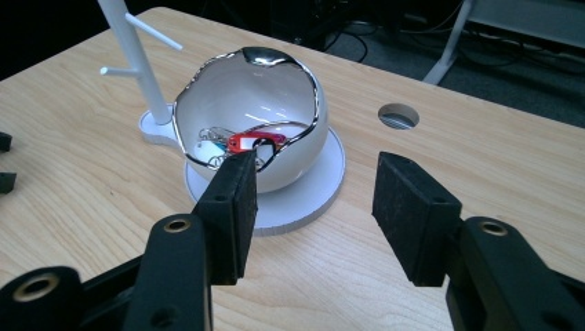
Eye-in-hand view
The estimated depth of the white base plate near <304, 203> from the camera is 27.8 cm.
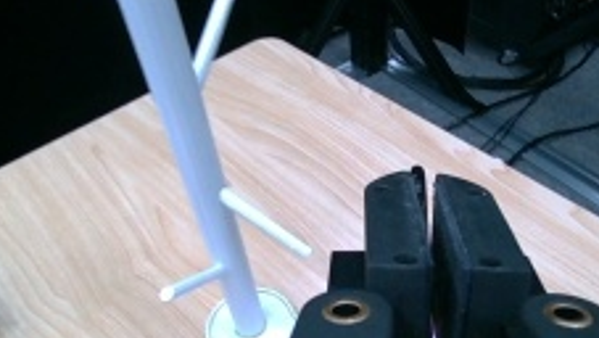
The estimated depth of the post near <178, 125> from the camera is 26.0 cm.
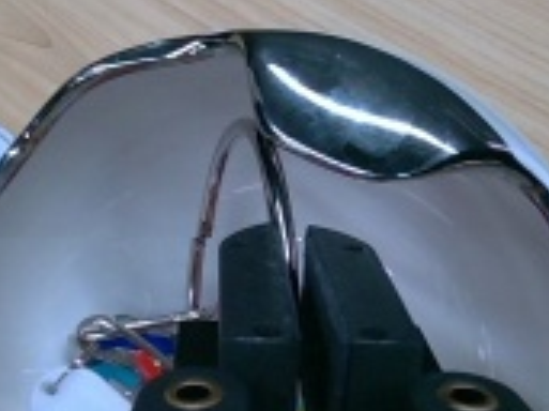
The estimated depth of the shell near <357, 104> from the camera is 12.3 cm.
